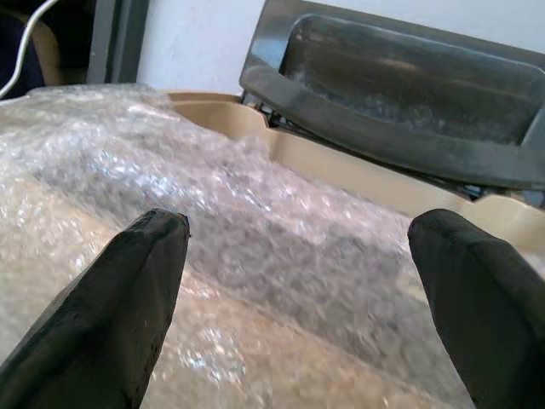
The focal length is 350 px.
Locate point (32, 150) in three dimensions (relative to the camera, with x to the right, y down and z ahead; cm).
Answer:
(-12.9, -2.7, 18.4)

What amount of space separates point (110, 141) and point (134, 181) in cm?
3.9

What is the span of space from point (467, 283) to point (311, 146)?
1.417 ft

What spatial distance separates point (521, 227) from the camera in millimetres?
388

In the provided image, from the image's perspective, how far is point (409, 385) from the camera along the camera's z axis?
4.26 inches

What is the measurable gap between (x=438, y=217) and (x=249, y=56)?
50.7 centimetres

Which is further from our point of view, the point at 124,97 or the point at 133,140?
the point at 124,97

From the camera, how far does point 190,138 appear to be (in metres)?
0.19

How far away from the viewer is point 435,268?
88 millimetres

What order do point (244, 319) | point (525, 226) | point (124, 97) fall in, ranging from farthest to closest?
1. point (525, 226)
2. point (124, 97)
3. point (244, 319)

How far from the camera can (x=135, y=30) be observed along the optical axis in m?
0.75

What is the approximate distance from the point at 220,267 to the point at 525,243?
39.4 cm

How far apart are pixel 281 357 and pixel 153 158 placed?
0.11 meters

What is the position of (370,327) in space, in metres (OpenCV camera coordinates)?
(0.034, 0.044, 0.119)

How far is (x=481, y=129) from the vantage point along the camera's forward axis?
426 mm

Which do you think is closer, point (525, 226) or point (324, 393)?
point (324, 393)

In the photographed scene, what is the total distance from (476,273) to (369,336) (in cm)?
5.8

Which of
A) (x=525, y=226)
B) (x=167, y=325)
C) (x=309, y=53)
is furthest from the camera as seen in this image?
(x=309, y=53)

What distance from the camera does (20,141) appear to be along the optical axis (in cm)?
19.1

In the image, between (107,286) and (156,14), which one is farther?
(156,14)

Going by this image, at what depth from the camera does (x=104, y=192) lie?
16.0 cm

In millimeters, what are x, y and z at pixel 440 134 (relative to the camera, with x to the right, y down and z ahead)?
(216, -85, 444)

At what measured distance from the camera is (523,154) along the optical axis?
39.6 centimetres
